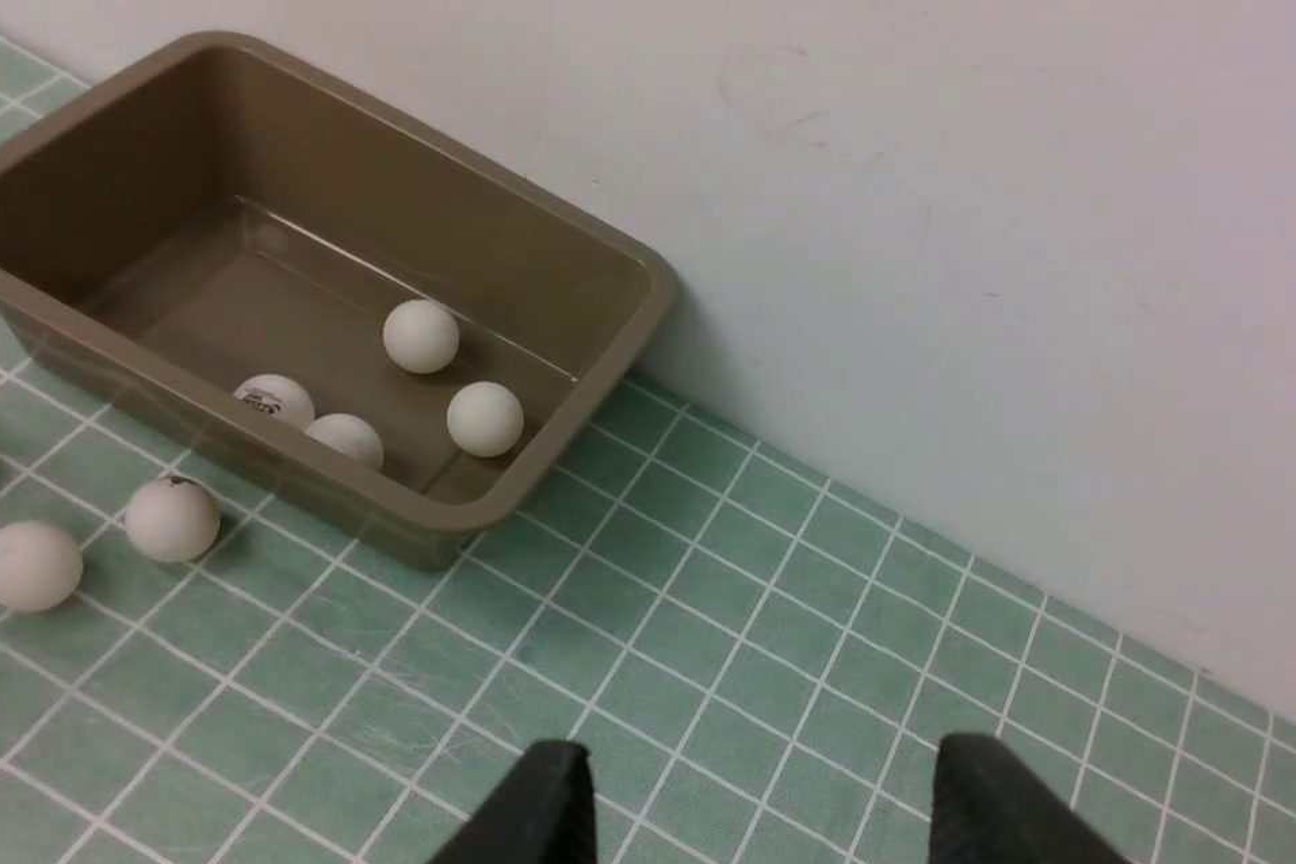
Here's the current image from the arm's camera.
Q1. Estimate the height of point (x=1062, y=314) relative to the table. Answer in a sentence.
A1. Its height is 7.0 inches.

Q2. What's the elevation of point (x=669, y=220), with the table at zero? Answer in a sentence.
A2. It's 4.5 inches up.

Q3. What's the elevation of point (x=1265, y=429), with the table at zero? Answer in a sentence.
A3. It's 6.8 inches up.

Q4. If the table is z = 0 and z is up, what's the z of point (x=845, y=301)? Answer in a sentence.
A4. Its height is 4.8 inches.

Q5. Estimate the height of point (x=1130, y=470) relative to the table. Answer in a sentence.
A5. It's 4.4 inches up.

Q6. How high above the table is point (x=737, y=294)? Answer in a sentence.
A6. Its height is 3.6 inches.

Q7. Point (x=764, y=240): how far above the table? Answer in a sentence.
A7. It's 5.2 inches up.

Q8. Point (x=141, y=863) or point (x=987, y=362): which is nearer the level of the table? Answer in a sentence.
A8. It's point (x=141, y=863).

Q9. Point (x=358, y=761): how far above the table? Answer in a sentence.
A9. Its height is 0.0 inches.

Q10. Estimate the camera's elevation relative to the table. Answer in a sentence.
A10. It's 20.7 inches up.

